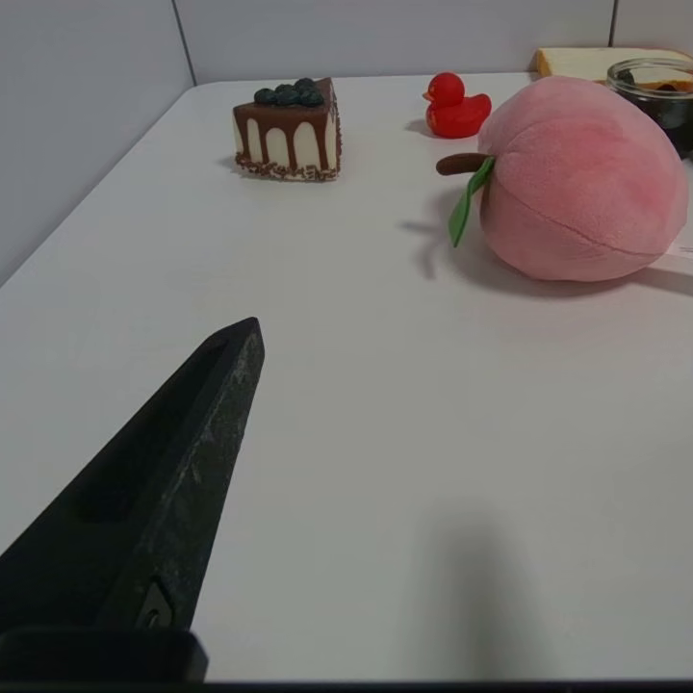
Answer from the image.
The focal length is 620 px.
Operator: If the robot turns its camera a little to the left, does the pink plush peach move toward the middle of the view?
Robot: no
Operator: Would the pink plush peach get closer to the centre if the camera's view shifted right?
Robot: yes
